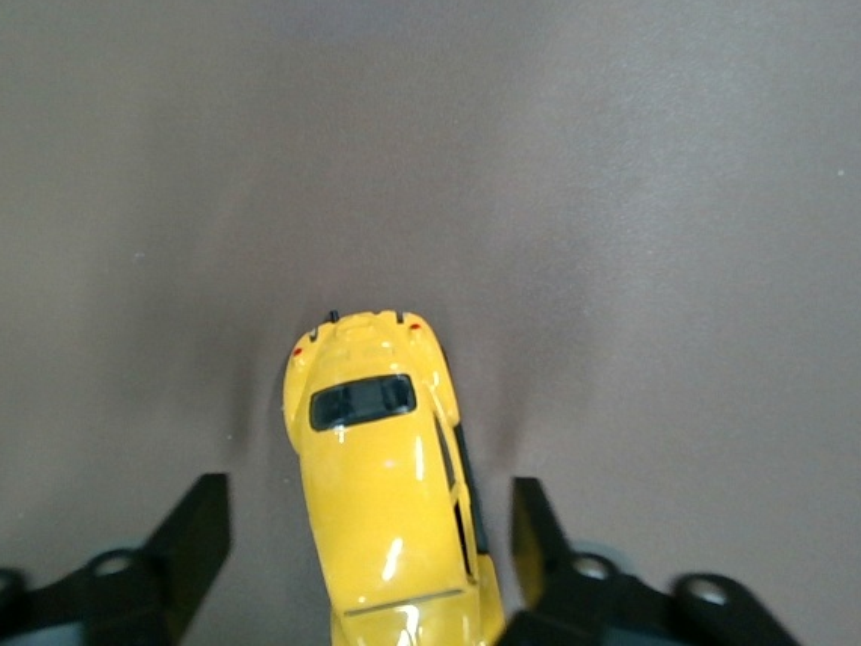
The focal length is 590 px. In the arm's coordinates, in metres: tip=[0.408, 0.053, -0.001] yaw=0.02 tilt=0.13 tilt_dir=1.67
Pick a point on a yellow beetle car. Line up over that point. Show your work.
Yellow beetle car: pixel (371, 415)
Spot straight below the gripper: (375, 498)
Error right in the image ≈ 0.001 m
Error up in the image ≈ 0.027 m
Image right, in the arm's axes = (cos(yaw), sin(yaw)) = (cos(0.02), sin(0.02)) = (1.000, 0.020)
Image up, in the arm's axes = (-sin(yaw), cos(yaw)) = (-0.020, 1.000)
Move = error right × image right + error up × image up = 0.001 × (1.000, 0.020) + 0.027 × (-0.020, 1.000) = (0.000, 0.027) m
Goal = tip + move = (0.408, 0.053) + (0.000, 0.027) = (0.408, 0.080) m
Length of the move = √(0.000² + 0.027²) = 0.027 m
Lined up before the move (within 0.02 m)? 0.027 ≥ 0.02, so no
